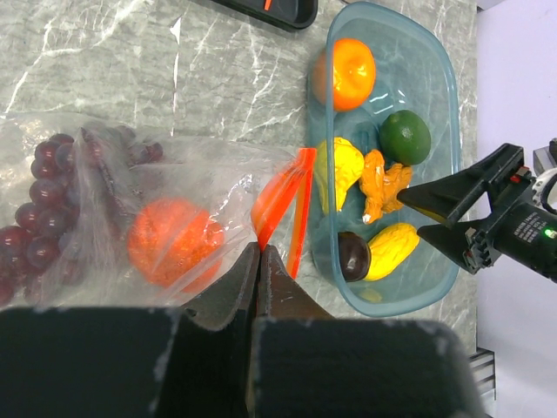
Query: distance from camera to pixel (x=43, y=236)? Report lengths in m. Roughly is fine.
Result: 0.26 m
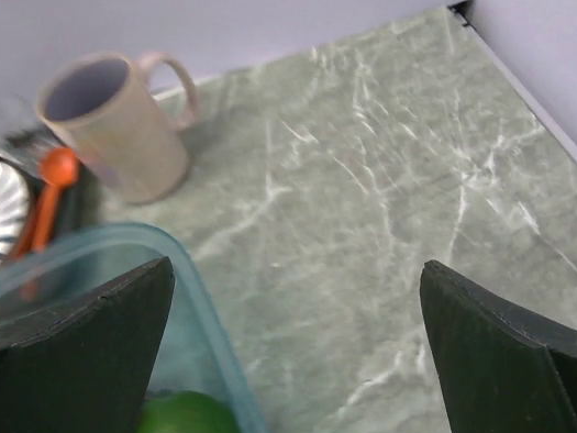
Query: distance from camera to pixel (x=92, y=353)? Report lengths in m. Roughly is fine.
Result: 0.10 m
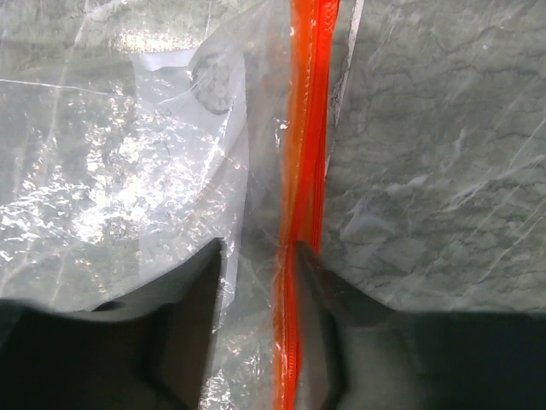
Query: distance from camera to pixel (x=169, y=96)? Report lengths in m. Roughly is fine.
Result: 0.15 m
